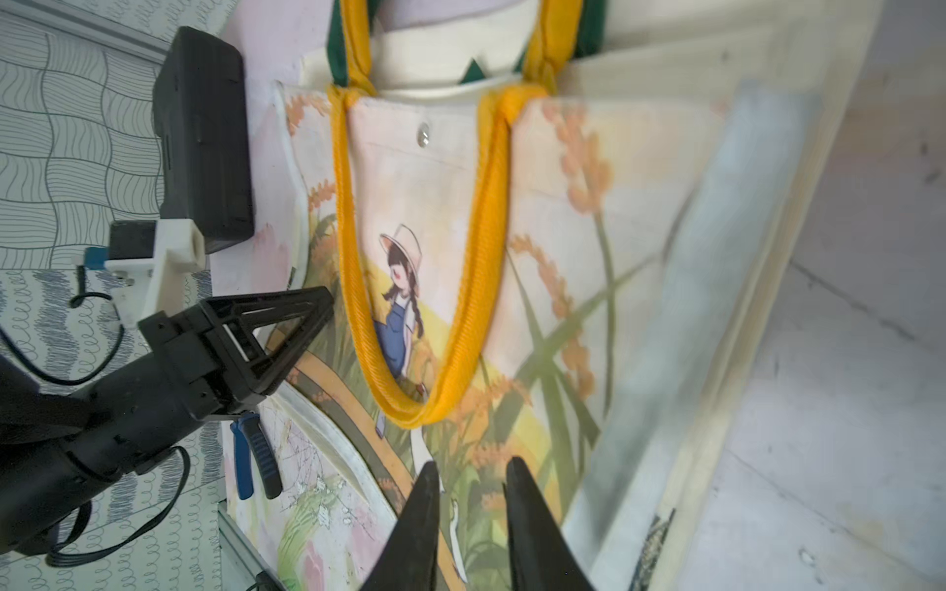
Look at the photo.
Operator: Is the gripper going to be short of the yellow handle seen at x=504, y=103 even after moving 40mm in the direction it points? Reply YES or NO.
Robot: YES
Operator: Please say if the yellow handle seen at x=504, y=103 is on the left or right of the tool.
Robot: right
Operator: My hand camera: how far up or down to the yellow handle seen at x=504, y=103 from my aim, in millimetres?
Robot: up: 90mm
